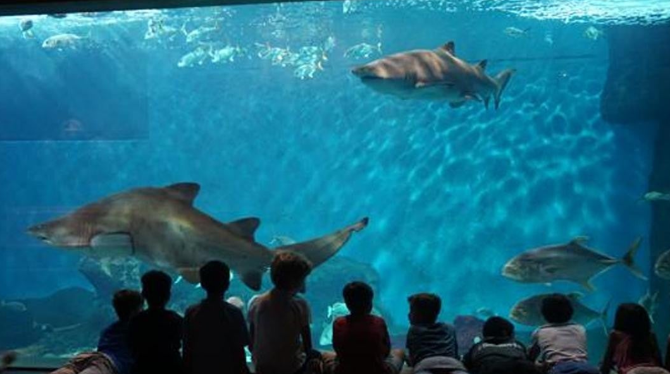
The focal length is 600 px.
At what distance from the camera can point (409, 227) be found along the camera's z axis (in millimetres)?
22733

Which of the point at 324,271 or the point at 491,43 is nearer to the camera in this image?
the point at 324,271

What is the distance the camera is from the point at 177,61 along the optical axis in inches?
1303

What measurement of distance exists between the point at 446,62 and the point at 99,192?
1176 inches

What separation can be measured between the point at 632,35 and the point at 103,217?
558 inches

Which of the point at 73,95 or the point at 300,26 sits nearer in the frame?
the point at 300,26

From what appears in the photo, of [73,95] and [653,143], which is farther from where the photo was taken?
[73,95]

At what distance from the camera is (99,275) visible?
13525 mm

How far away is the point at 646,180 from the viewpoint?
18.1 metres

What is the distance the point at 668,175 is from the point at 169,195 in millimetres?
10542

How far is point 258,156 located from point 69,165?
35.6 feet

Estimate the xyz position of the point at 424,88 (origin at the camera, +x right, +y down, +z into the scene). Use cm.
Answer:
(80, -89, 547)

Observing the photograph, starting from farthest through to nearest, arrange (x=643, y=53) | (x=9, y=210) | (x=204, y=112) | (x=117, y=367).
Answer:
(x=204, y=112), (x=9, y=210), (x=643, y=53), (x=117, y=367)

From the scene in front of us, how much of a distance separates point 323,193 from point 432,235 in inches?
296

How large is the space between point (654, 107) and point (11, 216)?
78.7 feet

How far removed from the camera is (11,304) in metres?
15.1

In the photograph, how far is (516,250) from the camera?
20871 millimetres

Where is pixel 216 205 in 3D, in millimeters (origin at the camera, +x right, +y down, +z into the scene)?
(-6031, 916, 30614)

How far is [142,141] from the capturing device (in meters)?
31.8

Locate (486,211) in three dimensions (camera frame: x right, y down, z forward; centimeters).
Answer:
(505, 82, 2023)

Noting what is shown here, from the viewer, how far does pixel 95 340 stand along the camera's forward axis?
13.5 m

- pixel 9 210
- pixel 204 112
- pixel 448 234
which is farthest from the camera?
pixel 204 112

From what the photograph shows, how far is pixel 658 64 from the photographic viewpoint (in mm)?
12887
